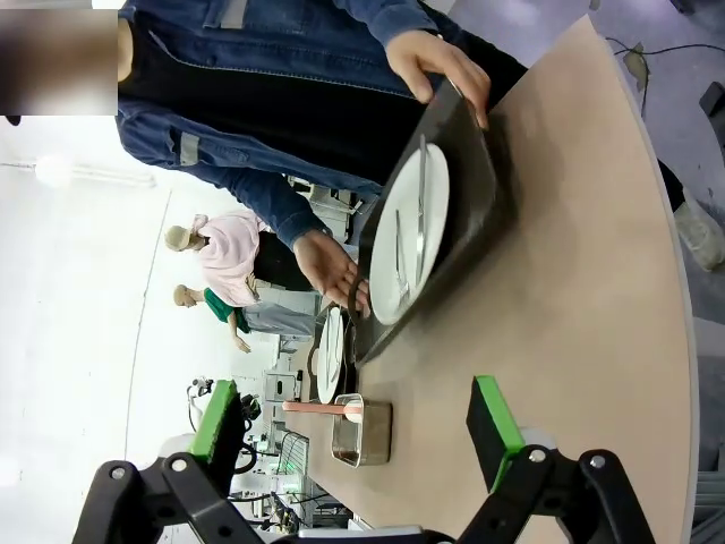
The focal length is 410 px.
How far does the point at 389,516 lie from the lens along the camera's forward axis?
0.594m

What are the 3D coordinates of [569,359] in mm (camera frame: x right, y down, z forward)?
(181, 71, 327)

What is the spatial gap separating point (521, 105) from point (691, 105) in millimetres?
995

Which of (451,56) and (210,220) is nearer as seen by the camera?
(451,56)

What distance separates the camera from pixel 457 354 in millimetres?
513

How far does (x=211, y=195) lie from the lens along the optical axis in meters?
4.904

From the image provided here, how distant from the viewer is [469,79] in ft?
1.261

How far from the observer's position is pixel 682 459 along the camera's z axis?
0.639 ft

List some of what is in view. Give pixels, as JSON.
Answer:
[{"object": "lifted tray", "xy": [469, 183]}]

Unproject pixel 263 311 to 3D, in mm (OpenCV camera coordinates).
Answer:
(-862, 270, 3461)

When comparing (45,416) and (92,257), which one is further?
(92,257)

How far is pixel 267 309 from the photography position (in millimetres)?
3496

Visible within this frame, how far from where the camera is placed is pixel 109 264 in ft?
13.785

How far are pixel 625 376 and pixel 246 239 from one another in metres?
2.135

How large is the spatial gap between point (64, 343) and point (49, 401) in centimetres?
70.0

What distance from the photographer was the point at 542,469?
0.286ft

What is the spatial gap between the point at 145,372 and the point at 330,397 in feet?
12.669

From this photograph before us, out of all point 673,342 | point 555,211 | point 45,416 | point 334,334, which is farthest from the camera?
point 45,416
